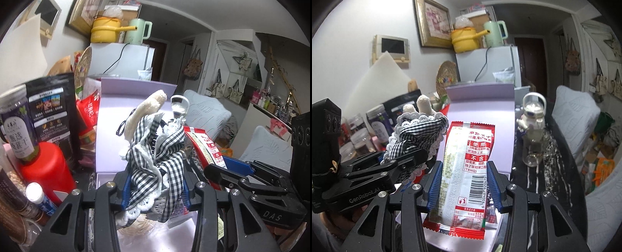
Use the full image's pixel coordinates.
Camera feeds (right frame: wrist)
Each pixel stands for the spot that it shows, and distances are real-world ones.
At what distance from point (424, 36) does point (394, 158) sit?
77.5 cm

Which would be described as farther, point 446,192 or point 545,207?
point 446,192

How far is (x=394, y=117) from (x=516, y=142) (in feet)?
1.560

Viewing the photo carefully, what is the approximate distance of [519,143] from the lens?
1.496 feet

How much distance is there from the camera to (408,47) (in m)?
0.481

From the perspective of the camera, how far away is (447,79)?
64.4cm

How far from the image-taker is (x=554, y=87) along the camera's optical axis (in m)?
2.448

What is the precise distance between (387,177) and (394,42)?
0.646 m

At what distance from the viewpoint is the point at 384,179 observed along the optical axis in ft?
0.249

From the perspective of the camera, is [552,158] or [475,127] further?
[552,158]

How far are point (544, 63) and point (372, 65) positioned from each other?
3.943m

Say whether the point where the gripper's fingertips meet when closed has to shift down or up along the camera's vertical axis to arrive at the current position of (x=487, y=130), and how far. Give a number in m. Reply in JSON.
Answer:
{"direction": "up", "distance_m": 0.039}

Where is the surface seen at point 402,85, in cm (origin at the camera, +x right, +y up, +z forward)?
(-30.4, 23.1, 49.6)

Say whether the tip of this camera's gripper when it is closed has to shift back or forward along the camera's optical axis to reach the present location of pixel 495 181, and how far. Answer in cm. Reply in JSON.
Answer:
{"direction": "back", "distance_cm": 4.2}

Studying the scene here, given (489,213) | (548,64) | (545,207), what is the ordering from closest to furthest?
(545,207) < (489,213) < (548,64)

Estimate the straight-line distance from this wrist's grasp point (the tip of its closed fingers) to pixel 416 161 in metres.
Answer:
0.061

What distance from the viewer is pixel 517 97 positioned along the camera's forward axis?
1.747 feet

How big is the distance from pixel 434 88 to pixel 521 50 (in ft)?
11.121

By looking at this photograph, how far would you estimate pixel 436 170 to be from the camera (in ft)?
0.341

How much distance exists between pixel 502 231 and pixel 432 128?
0.267 m

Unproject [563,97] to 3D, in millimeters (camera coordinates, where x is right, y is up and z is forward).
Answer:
(588, 205, 506)

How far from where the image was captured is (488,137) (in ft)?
0.450

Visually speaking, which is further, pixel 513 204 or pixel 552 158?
pixel 552 158

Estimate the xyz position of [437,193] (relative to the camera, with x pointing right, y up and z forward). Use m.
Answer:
(-0.023, -0.053, 0.092)

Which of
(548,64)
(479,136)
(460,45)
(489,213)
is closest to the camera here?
(479,136)

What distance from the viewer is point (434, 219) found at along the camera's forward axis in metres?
0.088

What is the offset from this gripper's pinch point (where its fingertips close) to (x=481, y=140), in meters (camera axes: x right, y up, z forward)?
(0.018, 0.027, 0.005)
